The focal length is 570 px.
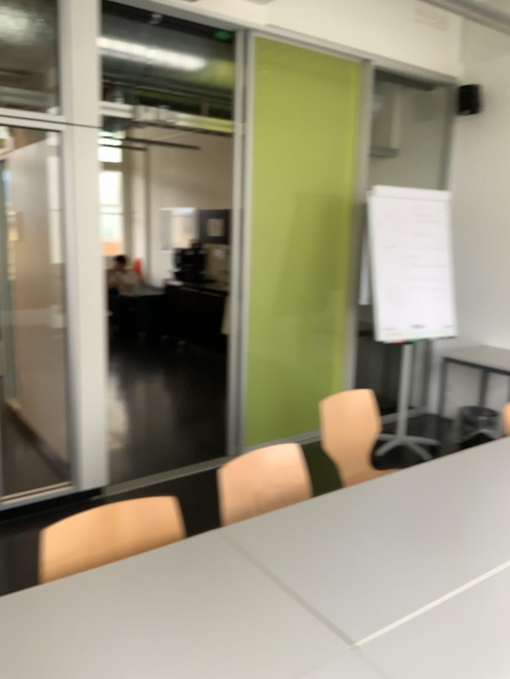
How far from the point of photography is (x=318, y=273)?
430 cm

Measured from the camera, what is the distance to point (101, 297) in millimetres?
3340

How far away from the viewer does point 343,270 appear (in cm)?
442

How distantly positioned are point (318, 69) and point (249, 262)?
144 centimetres

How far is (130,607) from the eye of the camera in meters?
1.37

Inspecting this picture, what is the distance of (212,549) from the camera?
163 cm

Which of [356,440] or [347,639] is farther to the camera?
[356,440]

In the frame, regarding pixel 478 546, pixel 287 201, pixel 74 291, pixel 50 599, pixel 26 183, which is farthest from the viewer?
pixel 26 183

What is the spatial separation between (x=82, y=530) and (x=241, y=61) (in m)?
3.13

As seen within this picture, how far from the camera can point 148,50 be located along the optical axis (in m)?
3.48

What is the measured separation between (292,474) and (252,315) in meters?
1.96

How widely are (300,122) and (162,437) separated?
253cm

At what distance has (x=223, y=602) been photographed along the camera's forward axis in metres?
1.39

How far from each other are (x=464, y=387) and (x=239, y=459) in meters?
3.10

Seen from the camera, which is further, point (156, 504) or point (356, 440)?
point (356, 440)

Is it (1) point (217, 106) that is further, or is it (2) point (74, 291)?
(1) point (217, 106)

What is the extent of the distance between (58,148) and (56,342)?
140 cm

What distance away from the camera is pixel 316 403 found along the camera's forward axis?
4500 millimetres

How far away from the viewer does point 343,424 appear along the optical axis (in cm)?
287

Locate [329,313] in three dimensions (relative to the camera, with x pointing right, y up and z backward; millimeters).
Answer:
(585, 148, -4438)

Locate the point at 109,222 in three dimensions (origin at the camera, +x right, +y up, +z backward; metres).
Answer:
(-0.82, 0.62, -3.23)

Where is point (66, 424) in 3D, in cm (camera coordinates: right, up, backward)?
(-129, -63, -392)

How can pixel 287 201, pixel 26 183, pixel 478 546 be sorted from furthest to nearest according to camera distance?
pixel 26 183
pixel 287 201
pixel 478 546
